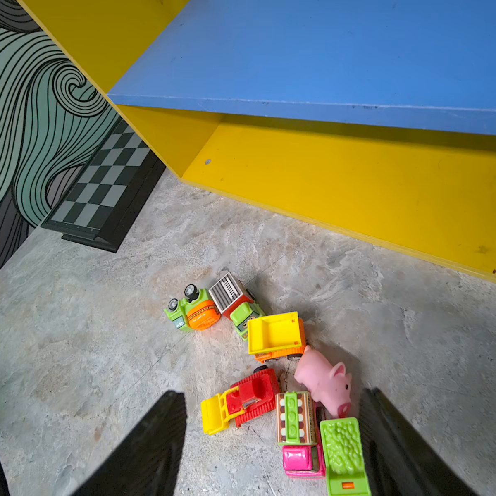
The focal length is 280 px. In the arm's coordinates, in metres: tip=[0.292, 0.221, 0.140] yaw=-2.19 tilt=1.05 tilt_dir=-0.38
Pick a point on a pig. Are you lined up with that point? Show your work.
Pig: pixel (326, 381)
Spot straight below the gripper: (331, 414)
Error right in the image ≈ -0.001 m
Error up in the image ≈ 0.019 m
Image right, in the arm's axes = (cos(yaw), sin(yaw)) = (cos(-2.19), sin(-2.19)) = (-0.580, -0.814)
Image up, in the arm's axes = (-sin(yaw), cos(yaw)) = (0.814, -0.580)
Move = error right * image right + error up * image up = -0.001 * (-0.580, -0.814) + 0.019 * (0.814, -0.580) = (0.016, -0.010) m
New position = tip + move = (0.292, 0.221) + (0.016, -0.010) = (0.308, 0.211) m
Length of the move = sqrt(0.016^2 + (-0.010)^2) = 0.019 m
Lined up (within 0.02 m)? 0.019 < 0.02, so yes
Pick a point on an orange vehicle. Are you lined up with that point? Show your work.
Orange vehicle: pixel (277, 338)
Spot straight below the gripper: (331, 414)
Error right in the image ≈ -0.038 m
Error up in the image ≈ 0.050 m
Image right, in the arm's axes = (cos(yaw), sin(yaw)) = (cos(-2.19), sin(-2.19)) = (-0.580, -0.814)
Image up, in the arm's axes = (-sin(yaw), cos(yaw)) = (0.814, -0.580)
Move = error right * image right + error up * image up = -0.038 * (-0.580, -0.814) + 0.050 * (0.814, -0.580) = (0.063, 0.002) m
New position = tip + move = (0.292, 0.221) + (0.063, 0.002) = (0.355, 0.223) m
Length of the move = sqrt(0.063^2 + 0.002^2) = 0.063 m
Lined up (within 0.02 m)? 0.063 >= 0.02, so no
